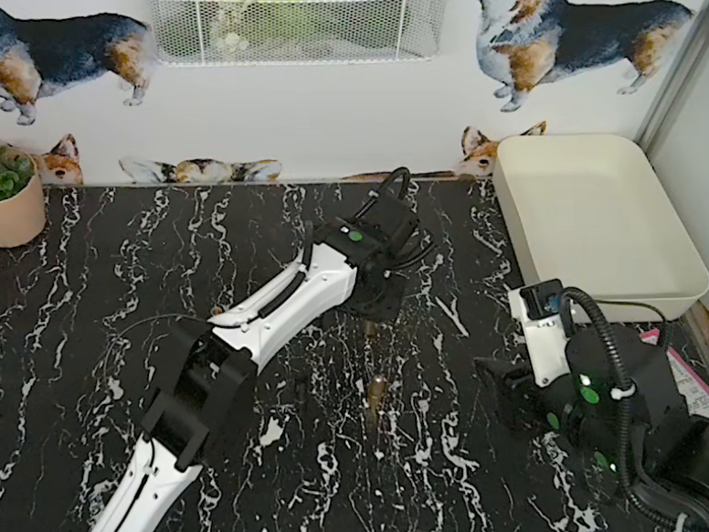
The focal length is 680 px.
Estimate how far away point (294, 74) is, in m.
1.113
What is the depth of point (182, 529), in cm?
85.7
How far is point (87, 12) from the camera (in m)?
1.011
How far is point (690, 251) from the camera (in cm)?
104.6
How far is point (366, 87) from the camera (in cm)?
111.8
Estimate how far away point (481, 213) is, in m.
1.201
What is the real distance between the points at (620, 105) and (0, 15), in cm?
100.9
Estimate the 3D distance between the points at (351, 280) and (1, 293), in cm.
64.3
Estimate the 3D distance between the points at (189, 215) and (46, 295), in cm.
27.5
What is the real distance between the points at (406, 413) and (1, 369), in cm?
59.3
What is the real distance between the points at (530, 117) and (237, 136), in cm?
51.1
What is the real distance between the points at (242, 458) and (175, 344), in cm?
34.0
